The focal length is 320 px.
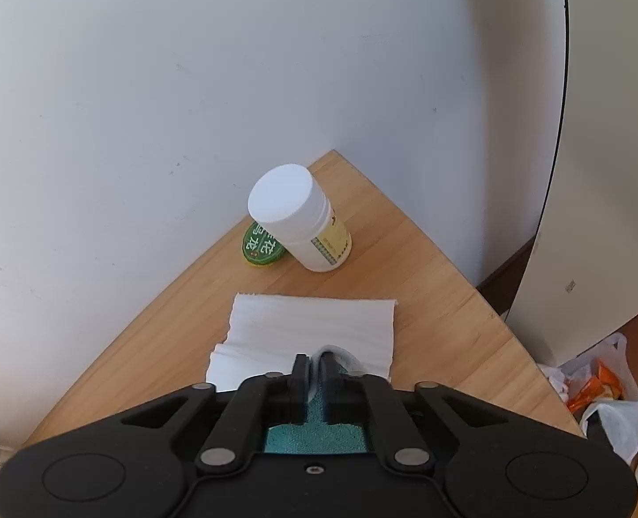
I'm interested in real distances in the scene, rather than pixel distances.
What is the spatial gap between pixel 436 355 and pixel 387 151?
0.214 m

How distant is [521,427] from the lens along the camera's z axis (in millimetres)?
59

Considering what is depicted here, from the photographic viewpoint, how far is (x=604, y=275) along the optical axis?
0.877 ft

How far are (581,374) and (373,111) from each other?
0.726 meters

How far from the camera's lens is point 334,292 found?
230mm

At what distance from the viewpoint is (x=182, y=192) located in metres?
0.239

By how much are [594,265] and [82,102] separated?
470 millimetres

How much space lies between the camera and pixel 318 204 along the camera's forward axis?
7.42 inches

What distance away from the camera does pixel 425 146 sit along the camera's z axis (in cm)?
34.1

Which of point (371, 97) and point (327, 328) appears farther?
point (371, 97)

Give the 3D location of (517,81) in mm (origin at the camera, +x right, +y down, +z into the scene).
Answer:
(240, -221, 318)

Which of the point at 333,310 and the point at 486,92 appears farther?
the point at 486,92

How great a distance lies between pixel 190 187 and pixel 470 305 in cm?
21.1

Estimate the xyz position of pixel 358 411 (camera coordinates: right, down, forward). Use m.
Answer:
(0.011, 0.044, 0.090)

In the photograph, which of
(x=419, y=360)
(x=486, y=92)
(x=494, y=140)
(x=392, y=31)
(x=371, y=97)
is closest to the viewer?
(x=419, y=360)

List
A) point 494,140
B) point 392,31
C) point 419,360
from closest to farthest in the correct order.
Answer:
point 419,360, point 392,31, point 494,140

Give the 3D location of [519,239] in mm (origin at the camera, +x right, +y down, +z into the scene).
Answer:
(519, -59, 765)

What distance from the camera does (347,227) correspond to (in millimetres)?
248

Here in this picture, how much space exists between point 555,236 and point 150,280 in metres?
0.445

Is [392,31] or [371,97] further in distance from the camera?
[371,97]

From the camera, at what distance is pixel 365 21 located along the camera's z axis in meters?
0.202

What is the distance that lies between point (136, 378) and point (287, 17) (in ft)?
1.056

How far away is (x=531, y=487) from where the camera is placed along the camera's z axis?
40 mm
